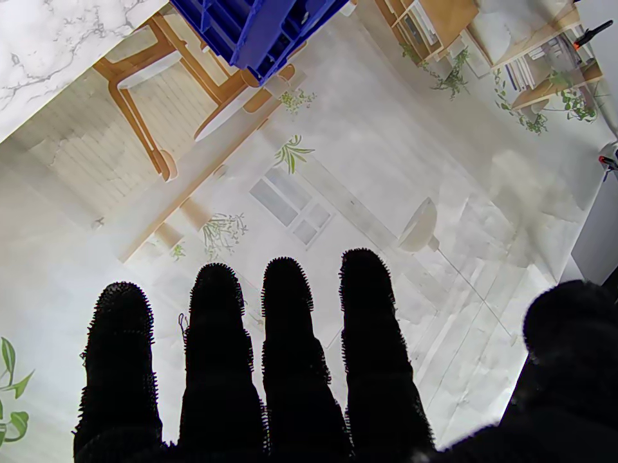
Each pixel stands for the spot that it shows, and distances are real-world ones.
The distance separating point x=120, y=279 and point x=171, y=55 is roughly 0.362 metres.
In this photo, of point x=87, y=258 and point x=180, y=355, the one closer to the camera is point x=87, y=258.
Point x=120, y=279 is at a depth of 0.492 metres.
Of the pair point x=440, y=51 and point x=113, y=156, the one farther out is point x=440, y=51.
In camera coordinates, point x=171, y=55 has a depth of 0.563 metres.
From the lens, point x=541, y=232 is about 0.960 metres away.
